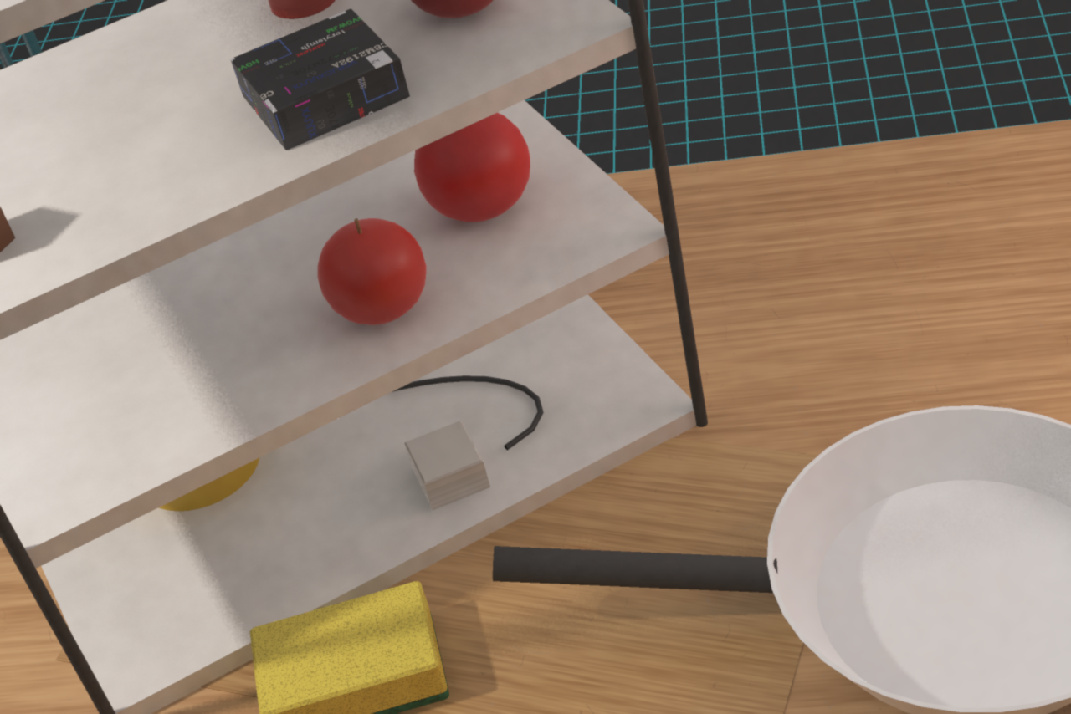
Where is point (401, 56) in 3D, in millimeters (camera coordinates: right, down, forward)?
(-79, -177, 1034)

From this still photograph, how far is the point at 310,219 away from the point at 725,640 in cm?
39.6

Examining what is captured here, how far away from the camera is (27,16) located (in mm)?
837

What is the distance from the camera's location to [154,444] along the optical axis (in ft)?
3.459

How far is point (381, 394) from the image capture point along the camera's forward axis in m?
1.073

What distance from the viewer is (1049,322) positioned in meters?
1.243

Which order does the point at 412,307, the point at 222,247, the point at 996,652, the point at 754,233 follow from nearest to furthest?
1. the point at 996,652
2. the point at 412,307
3. the point at 222,247
4. the point at 754,233

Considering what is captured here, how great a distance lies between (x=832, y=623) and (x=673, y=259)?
249mm

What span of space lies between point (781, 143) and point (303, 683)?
6.111ft

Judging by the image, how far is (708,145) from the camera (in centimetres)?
280.8

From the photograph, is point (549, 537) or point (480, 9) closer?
point (480, 9)

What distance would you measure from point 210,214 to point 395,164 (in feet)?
0.969

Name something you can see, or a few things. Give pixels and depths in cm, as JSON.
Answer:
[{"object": "box", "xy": [320, 79], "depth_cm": 97.9}]

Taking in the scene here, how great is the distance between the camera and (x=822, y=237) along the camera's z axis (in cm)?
135.6

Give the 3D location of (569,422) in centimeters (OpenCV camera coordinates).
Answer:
(2.4, 4.6, 123.1)

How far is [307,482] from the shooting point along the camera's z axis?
123.2 cm

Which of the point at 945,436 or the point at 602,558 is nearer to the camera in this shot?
the point at 602,558

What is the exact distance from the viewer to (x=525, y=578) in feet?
3.507
